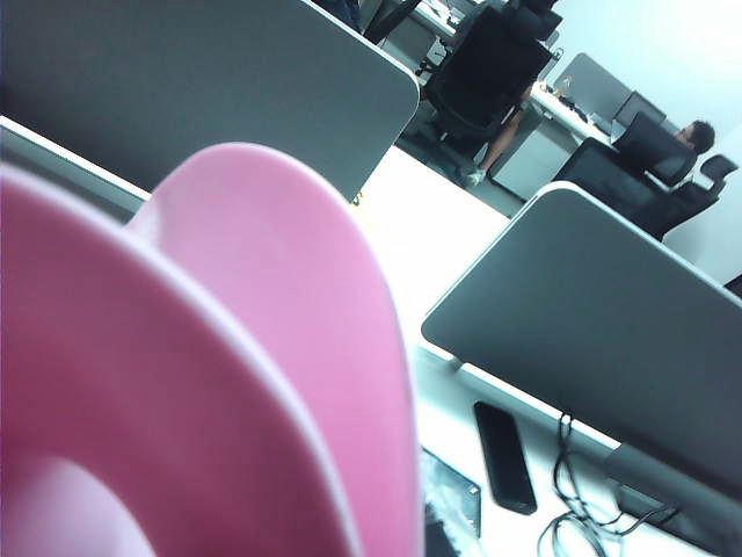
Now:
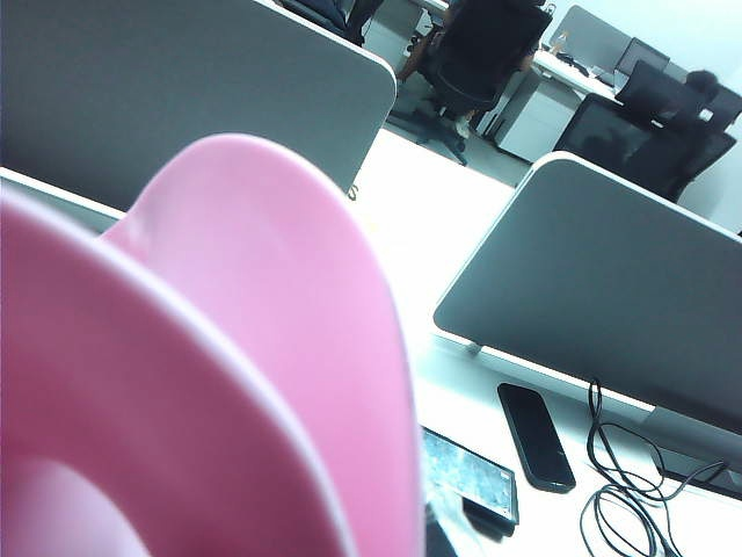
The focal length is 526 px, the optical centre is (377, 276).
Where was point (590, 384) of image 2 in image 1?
[563, 414]
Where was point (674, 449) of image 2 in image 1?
[635, 487]
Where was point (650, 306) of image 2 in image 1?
[629, 344]
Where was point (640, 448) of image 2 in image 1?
[602, 482]
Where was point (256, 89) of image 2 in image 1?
[283, 81]
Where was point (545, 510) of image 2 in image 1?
[507, 528]
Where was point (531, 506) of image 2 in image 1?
[494, 522]
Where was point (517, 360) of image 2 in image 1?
[495, 381]
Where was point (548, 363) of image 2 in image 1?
[525, 388]
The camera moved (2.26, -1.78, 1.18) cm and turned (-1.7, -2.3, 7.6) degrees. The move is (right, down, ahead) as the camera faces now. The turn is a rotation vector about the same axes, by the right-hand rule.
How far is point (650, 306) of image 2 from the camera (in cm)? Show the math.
In image 1: (629, 344)
Lens distortion: small
Corrected for the turn = (629, 344) rotated by (1.7, 2.3, -7.6) degrees = (661, 294)
Disparity in y = 294 - 306 = -12 px
Pixels from centre = 294 - 276 = 18 px
Depth = (focal length · move down - pixels from centre · move ahead) / disparity = (526 · (-1.78) - 18 · 1.18) / (-12) = (-936.28 - 21.24) / (-12) = -957.52 / (-12) = 79.8 cm
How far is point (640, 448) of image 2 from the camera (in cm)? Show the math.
In image 1: (602, 482)
Lens distortion: small
Corrected for the turn = (602, 482) rotated by (1.7, 2.3, -7.6) degrees = (650, 435)
Disparity in y = 435 - 448 = -13 px
Pixels from centre = 435 - 276 = 159 px
Depth = (focal length · move down - pixels from centre · move ahead) / disparity = (526 · (-1.78) - 159 · 1.18) / (-13) = (-936.28 - 187.62) / (-13) = -1123.9 / (-13) = 86.5 cm
